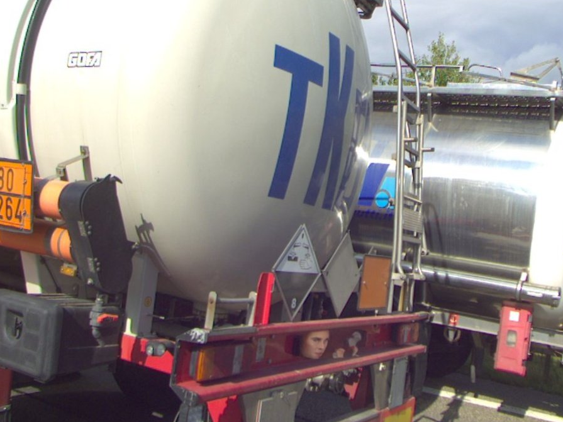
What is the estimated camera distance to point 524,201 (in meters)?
5.59

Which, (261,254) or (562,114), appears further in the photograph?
(562,114)

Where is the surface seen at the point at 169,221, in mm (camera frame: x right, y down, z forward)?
(-502, 47, 2807)

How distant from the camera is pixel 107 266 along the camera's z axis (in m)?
2.59

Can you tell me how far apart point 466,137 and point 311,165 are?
3529mm

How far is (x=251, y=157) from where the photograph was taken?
2.83 meters

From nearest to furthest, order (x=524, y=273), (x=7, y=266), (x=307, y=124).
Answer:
(x=307, y=124) → (x=7, y=266) → (x=524, y=273)

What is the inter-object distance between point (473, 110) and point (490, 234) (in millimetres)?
1451

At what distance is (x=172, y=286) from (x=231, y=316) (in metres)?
0.50

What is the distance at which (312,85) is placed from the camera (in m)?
3.02

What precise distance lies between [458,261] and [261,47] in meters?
3.89

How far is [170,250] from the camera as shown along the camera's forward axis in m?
2.90

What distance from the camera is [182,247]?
2874mm

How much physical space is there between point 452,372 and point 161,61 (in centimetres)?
635

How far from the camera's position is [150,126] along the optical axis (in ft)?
8.75

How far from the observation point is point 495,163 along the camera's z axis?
19.1 feet

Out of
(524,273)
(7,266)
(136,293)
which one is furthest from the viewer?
(524,273)

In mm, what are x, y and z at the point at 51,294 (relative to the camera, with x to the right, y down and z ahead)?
(-1208, 427, 3303)

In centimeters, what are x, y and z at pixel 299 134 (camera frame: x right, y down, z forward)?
(9, -35, 299)

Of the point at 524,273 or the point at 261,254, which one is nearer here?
the point at 261,254

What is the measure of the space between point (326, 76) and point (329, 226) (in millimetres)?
794

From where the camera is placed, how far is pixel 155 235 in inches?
113
